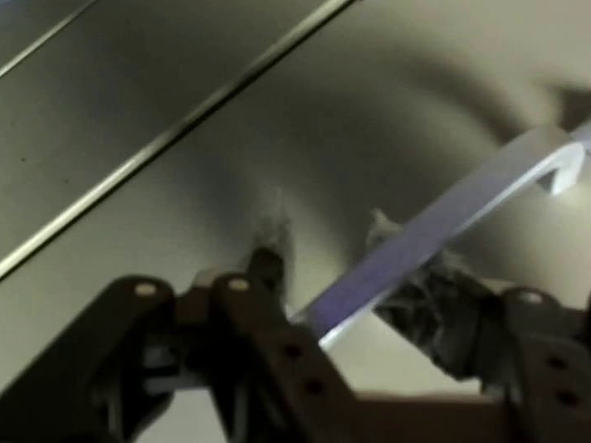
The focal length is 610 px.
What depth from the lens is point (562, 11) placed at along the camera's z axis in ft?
0.672

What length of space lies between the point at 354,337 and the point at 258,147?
0.072 m

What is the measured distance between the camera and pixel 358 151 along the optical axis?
0.655 ft

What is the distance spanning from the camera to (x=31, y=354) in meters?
0.194

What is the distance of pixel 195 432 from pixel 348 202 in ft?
0.273

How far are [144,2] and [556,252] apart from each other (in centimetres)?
18.0

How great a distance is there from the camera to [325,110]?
209mm

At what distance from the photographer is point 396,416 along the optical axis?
0.094m

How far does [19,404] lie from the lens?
8.5 cm

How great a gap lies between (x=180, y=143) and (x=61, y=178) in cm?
4.7

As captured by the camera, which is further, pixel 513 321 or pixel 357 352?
pixel 357 352

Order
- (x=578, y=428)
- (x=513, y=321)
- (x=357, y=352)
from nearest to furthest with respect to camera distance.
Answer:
(x=578, y=428) < (x=513, y=321) < (x=357, y=352)

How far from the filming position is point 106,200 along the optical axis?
212 millimetres

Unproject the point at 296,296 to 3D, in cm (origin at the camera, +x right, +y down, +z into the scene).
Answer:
(0.0, 2.2, 18.4)

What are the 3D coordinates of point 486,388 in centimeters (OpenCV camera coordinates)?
(3.0, 2.6, 10.3)

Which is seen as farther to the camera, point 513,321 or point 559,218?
point 559,218

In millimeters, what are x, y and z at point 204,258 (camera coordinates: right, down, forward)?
(-30, 12, 195)

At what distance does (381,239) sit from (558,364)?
8.2 cm

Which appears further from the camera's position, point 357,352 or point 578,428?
point 357,352

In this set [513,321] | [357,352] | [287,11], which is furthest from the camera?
[287,11]

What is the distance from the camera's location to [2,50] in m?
0.254

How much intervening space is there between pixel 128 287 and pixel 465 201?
0.081 m

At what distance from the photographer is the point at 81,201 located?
0.693 feet
